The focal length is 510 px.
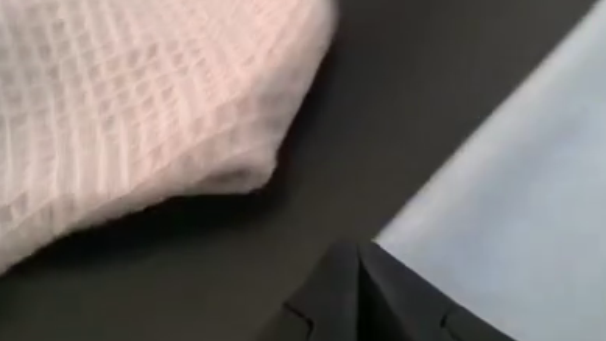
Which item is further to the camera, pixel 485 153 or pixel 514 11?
pixel 514 11

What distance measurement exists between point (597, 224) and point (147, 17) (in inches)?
6.22

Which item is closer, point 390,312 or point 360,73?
point 390,312

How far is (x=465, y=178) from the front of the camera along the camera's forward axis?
14.5 centimetres

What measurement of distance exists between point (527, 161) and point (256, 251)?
8.2cm

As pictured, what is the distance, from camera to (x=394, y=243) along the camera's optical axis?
139 mm

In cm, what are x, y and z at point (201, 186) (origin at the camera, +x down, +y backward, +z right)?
(0.4, -14.2, -2.8)

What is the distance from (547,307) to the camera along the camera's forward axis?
12.5 centimetres

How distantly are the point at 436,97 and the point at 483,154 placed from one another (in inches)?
0.99

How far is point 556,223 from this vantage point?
0.14 meters

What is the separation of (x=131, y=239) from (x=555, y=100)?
0.14 m

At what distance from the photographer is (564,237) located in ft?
0.44

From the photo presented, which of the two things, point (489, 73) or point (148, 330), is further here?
point (489, 73)

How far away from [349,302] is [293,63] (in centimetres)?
9.3

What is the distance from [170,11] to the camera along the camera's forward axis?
0.18 meters

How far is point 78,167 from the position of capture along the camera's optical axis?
0.14 meters

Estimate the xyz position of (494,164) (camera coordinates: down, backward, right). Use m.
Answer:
(-0.002, -0.145, 0.056)

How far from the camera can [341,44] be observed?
7.01 inches

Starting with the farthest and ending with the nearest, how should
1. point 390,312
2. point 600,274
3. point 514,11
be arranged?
point 514,11
point 600,274
point 390,312

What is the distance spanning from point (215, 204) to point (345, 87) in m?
0.06

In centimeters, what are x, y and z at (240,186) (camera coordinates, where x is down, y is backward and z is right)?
(0.5, -14.7, -1.8)

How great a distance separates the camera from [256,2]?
0.17 m

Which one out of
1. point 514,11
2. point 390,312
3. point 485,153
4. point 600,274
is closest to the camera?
point 390,312
